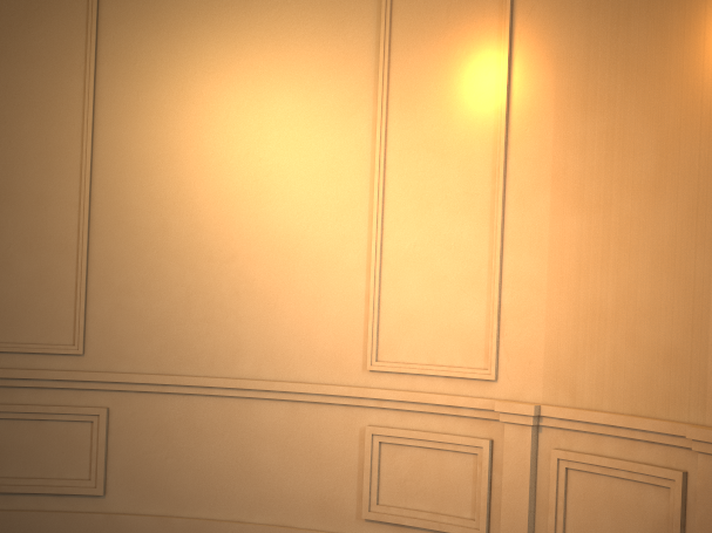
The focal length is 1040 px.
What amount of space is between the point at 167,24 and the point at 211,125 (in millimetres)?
573

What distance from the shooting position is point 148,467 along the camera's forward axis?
17.7 ft

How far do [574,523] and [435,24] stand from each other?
2.36 metres

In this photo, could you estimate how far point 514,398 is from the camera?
4.49m

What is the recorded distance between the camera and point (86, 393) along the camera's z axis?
5.45 m

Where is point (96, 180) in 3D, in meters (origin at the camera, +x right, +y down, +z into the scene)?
(-1.30, -0.43, 5.49)

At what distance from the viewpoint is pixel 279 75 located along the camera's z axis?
529 centimetres

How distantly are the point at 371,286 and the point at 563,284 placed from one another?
103cm

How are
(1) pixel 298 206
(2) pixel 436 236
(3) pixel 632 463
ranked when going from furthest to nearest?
(1) pixel 298 206
(2) pixel 436 236
(3) pixel 632 463

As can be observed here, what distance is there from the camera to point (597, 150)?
4241mm

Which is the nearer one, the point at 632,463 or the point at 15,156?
the point at 632,463

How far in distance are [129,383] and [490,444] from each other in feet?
6.36

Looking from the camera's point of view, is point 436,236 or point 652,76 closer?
point 652,76

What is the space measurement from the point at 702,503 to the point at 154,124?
3308mm

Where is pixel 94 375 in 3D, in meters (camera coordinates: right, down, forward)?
(-1.31, 0.55, 5.40)

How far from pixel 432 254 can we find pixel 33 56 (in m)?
2.32

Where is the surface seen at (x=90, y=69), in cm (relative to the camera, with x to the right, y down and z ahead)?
(-133, -99, 549)

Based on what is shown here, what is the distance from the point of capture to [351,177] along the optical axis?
5.09 metres

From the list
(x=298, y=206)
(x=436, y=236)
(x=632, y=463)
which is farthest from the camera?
(x=298, y=206)

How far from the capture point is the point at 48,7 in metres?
5.53

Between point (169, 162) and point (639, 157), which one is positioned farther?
point (169, 162)

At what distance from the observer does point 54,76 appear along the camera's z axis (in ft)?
18.1

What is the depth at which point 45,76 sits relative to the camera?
5.52 meters
